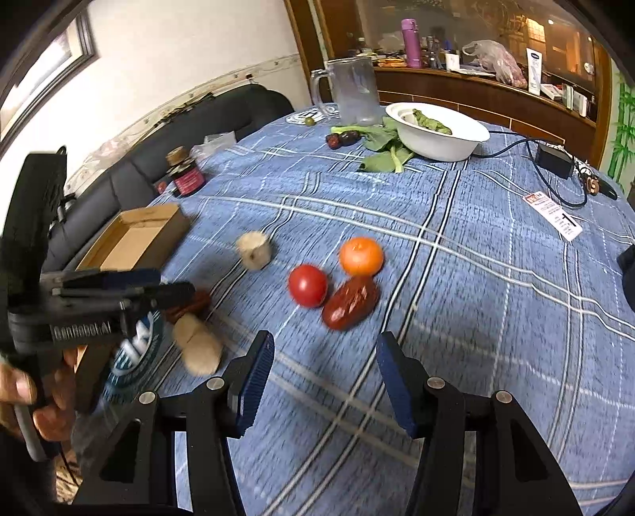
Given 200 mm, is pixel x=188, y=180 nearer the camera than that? no
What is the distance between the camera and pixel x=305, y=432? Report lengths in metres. 0.127 m
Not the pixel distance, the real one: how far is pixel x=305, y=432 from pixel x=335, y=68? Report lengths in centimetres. 48.3 cm
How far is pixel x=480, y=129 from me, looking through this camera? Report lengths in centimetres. 25.1 cm
